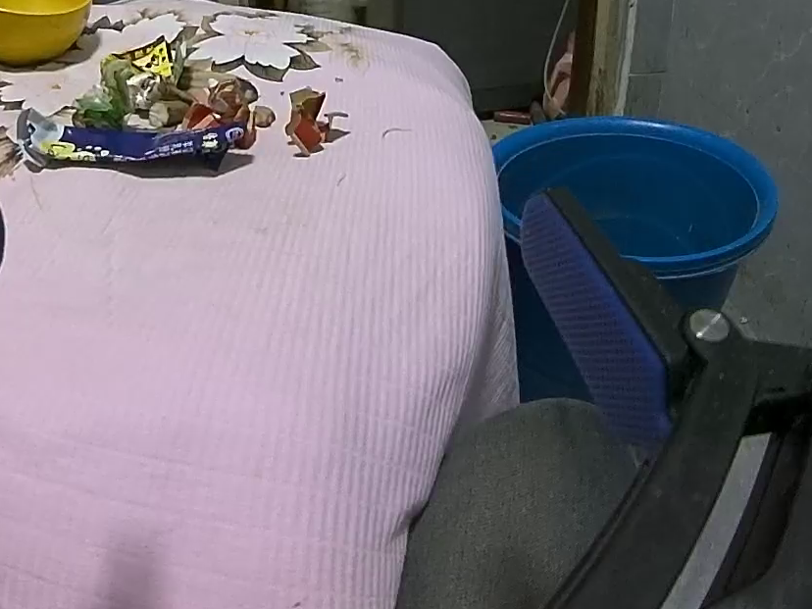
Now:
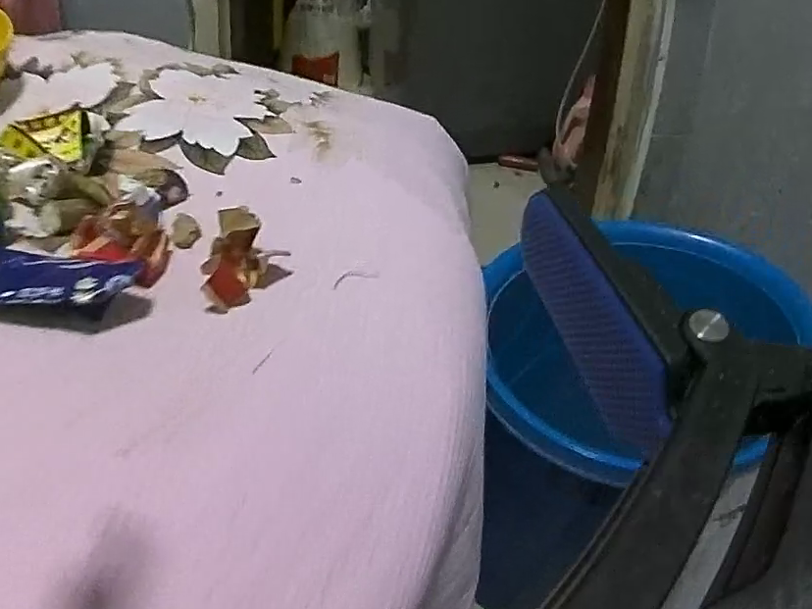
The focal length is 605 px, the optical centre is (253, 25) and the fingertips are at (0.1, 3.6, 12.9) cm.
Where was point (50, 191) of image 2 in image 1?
[156, 95]
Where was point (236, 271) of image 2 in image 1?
[312, 126]
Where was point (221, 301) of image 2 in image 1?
[304, 147]
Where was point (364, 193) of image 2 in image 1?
[393, 85]
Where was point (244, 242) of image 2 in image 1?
[314, 108]
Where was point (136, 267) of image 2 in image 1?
[241, 127]
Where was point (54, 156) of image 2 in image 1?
[153, 72]
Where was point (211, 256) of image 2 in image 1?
[292, 119]
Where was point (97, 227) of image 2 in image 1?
[206, 106]
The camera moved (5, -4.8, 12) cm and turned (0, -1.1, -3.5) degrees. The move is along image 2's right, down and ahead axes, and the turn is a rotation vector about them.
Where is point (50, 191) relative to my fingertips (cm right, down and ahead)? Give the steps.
Match in image 1: (156, 95)
Lens distortion: too large to triangulate
Depth by eye ≈ 33.0 cm
Right of the camera ≈ -11.9 cm
Down from the camera ≈ 9.7 cm
From the fingertips = (right, down, depth) − fingertips = (-11.9, 9.7, 33.0) − (0.1, 3.6, 12.9) = (-12.0, 6.1, 20.1) cm
Between the fingers? no
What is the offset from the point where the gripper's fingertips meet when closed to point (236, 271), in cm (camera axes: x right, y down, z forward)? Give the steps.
Match in image 1: (312, 126)
Lens distortion: too large to triangulate
Depth by eye ≈ 27.8 cm
Right of the camera ≈ -0.8 cm
Down from the camera ≈ 12.0 cm
From the fingertips = (right, down, depth) − fingertips = (-0.8, 12.0, 27.8) − (0.1, 3.6, 12.9) = (-0.9, 8.4, 14.9) cm
Between the fingers? no
